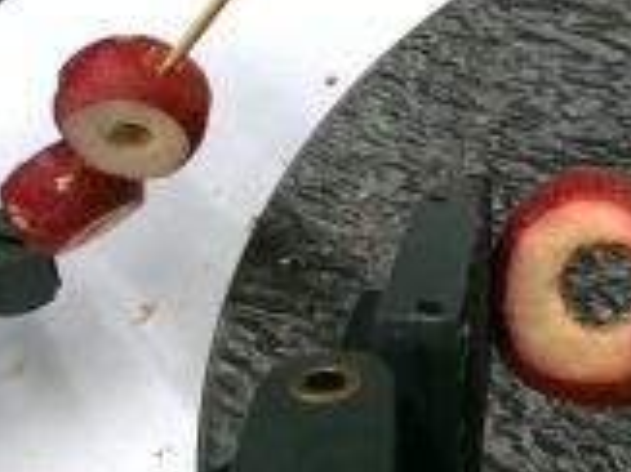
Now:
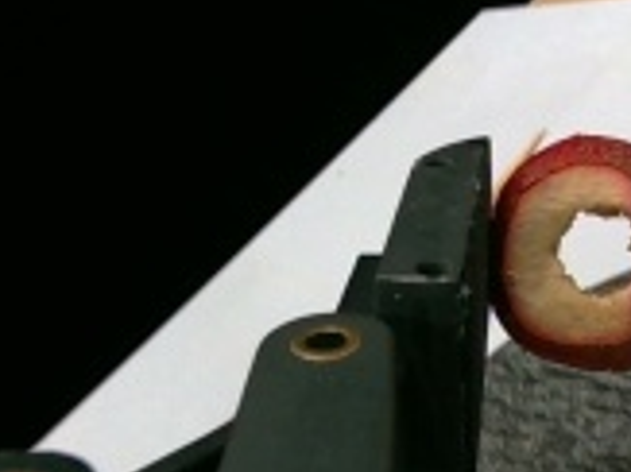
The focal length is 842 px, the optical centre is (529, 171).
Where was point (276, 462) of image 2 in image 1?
on the gripper
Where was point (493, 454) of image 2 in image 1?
[439, 125]
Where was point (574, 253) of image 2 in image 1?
out of view
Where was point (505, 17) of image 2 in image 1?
out of view
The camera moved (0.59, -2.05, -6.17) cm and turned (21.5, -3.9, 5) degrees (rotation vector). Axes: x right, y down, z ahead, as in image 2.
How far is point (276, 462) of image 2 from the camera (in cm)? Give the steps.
In image 1: it moves with the camera, so can't triangulate
Depth ≈ 5.8 cm
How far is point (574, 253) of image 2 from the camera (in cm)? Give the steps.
In image 1: out of view, so can't triangulate
Depth ≈ 36.0 cm
